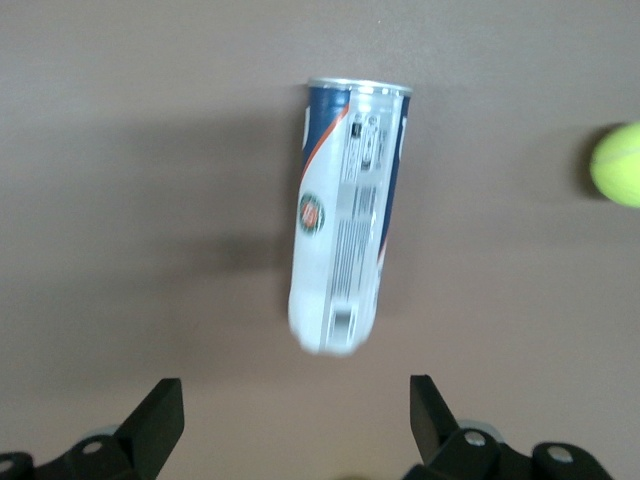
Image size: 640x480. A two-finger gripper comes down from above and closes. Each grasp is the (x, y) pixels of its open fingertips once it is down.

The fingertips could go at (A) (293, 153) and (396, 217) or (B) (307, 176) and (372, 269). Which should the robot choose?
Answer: A

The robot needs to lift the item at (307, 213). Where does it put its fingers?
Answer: [[282, 219], [399, 230]]

